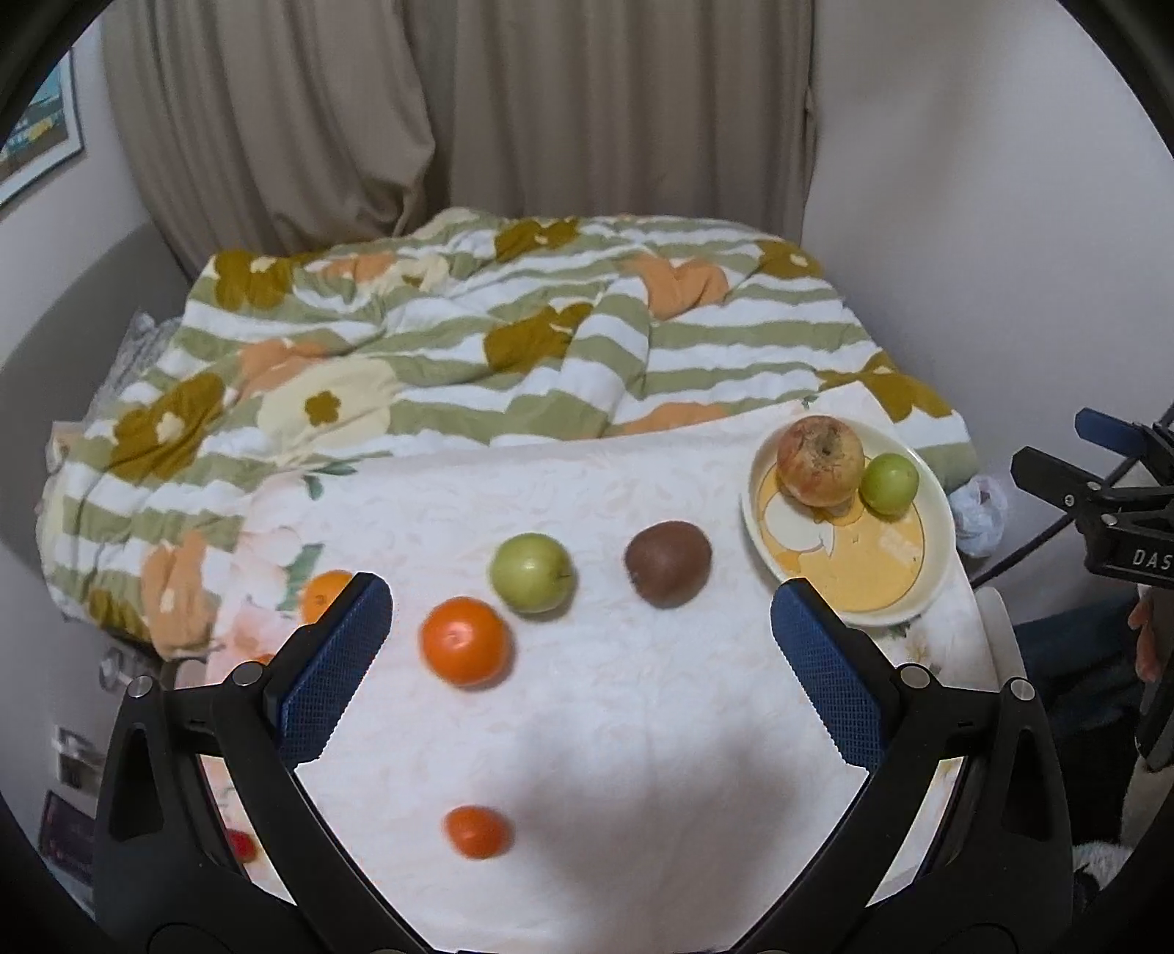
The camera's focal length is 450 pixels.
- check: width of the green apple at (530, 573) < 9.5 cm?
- yes
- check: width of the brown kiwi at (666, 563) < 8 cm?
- yes
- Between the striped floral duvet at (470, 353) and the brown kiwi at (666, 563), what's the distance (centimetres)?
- 57.7 cm
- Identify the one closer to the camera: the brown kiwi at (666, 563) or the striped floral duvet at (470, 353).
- the brown kiwi
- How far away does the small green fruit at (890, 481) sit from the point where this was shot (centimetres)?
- 30.5 cm
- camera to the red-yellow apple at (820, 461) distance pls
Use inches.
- 11.9 in
